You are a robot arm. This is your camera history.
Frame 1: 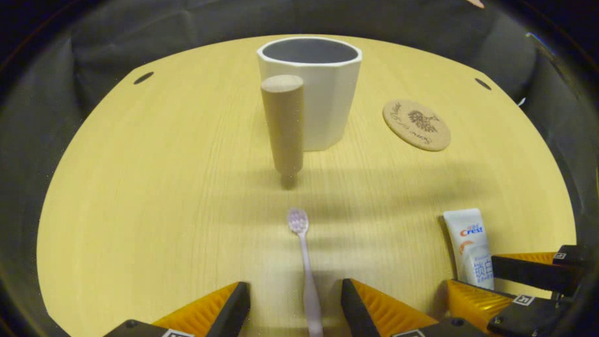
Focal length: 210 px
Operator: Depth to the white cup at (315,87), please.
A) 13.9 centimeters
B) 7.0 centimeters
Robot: A
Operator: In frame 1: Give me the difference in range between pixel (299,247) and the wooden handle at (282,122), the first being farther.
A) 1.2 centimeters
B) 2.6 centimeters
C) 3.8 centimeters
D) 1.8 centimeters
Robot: C
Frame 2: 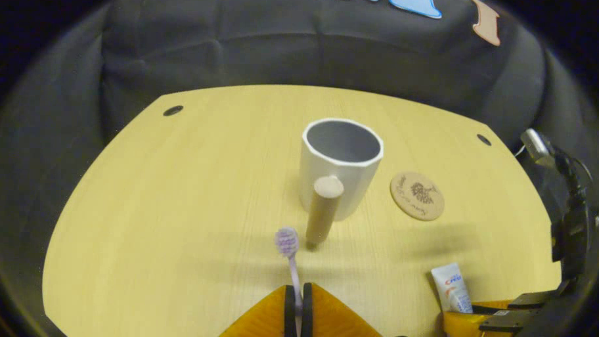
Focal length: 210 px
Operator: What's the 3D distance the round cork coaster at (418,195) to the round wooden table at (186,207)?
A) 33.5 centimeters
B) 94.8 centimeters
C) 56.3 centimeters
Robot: A
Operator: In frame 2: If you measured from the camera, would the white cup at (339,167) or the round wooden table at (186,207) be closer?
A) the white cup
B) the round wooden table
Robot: A
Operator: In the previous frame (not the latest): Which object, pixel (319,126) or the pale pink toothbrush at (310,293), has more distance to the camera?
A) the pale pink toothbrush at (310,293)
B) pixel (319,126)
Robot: B
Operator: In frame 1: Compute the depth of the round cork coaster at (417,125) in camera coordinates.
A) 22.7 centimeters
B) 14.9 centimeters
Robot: A
